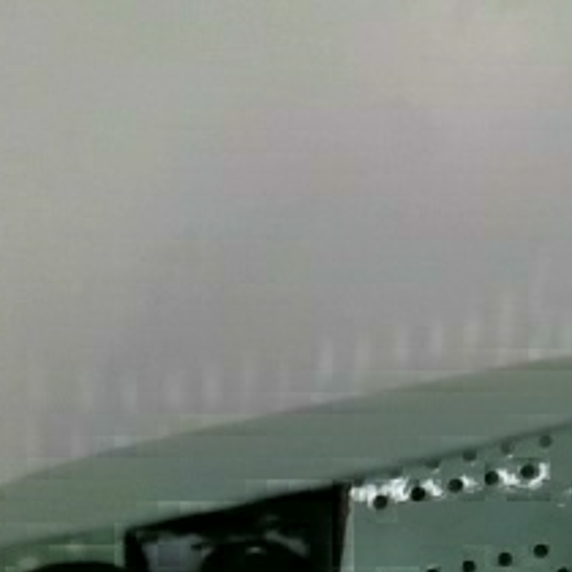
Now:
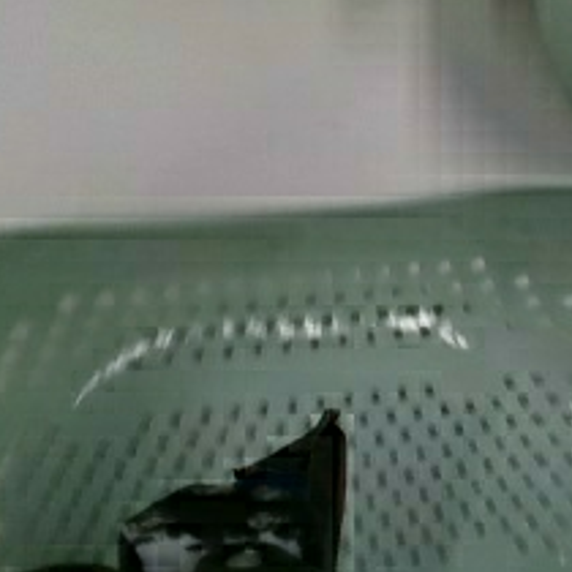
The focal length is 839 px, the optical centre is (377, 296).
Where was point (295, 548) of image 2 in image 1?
on the gripper
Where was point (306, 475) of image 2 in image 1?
on the gripper
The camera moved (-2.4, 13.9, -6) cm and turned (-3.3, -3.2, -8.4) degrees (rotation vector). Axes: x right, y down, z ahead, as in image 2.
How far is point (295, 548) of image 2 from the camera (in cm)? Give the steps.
Same point in image 1: it moves with the camera, so can't triangulate
Depth by eye ≈ 10.7 cm
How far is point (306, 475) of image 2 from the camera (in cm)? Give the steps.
Same point in image 1: it moves with the camera, so can't triangulate
Depth by eye ≈ 12.9 cm
